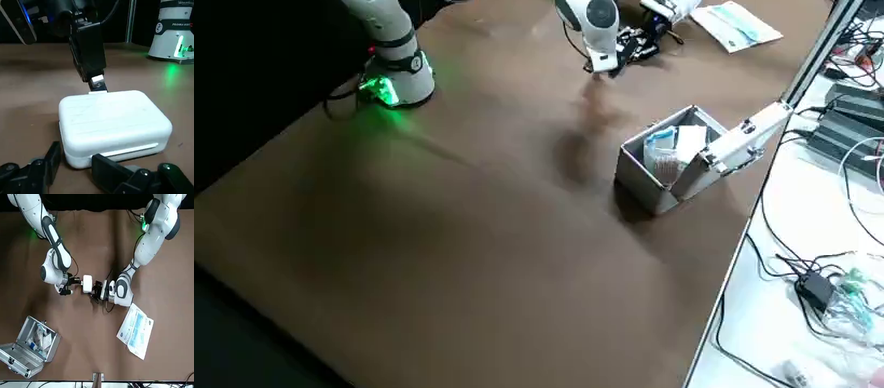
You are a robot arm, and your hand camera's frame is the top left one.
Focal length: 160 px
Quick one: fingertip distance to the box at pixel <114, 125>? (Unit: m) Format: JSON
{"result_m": 0.044}
